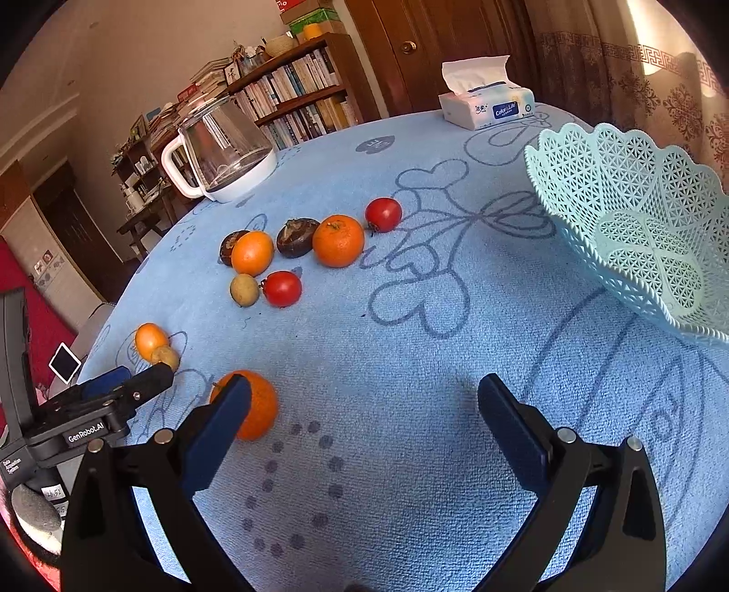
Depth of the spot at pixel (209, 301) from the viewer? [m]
Roughly 0.246 m.
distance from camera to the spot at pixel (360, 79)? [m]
It's roughly 1.017 m from the lens.
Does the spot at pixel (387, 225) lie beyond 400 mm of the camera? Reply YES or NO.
NO
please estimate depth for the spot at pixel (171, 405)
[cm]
17.0 cm or so.
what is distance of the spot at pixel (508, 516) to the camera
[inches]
That's 2.9 in.
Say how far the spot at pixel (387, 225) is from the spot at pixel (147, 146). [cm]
That's roughly 285.1 cm.
